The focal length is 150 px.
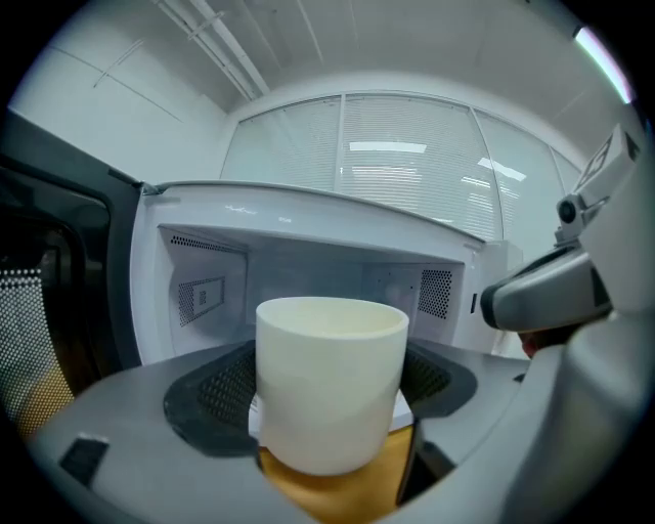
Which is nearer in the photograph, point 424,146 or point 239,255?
point 239,255

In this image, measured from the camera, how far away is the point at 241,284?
323 millimetres

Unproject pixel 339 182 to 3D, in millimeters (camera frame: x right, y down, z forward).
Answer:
(74, -518, 928)

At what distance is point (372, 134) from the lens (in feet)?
2.90

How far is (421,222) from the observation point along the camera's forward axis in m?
0.12

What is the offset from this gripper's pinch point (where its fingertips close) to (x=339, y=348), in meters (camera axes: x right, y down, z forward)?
(-0.005, -0.029, -0.069)

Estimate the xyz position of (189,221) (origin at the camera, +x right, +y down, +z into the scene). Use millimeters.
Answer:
(-96, -29, 84)

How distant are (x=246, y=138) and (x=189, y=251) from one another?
1721mm

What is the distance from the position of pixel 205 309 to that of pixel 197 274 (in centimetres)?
6.6

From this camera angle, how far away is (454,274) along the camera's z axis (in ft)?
0.48

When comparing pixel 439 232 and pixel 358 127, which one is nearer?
pixel 439 232

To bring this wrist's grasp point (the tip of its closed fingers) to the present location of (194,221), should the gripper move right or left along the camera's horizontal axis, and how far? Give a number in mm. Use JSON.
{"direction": "left", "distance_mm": 99}

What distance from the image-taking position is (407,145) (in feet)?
2.71

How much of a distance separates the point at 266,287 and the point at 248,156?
1409 mm

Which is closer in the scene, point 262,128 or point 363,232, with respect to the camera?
point 363,232

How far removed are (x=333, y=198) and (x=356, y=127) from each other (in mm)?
1264

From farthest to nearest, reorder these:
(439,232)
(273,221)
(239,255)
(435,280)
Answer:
(239,255)
(435,280)
(439,232)
(273,221)

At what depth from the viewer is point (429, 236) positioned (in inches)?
4.78

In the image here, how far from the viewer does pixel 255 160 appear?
1.11 metres

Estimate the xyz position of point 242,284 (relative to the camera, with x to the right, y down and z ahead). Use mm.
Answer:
(-196, 48, 325)

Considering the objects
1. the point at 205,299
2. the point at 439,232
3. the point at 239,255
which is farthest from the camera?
the point at 239,255

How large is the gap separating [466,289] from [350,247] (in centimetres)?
14.4

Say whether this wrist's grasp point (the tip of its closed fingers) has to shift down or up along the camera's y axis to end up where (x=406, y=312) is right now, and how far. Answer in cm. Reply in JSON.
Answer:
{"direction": "down", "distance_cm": 2.4}

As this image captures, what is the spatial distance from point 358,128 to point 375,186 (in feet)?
1.69

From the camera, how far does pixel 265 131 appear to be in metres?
1.11

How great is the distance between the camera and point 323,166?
3.158 feet

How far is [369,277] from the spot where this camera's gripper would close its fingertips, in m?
0.25
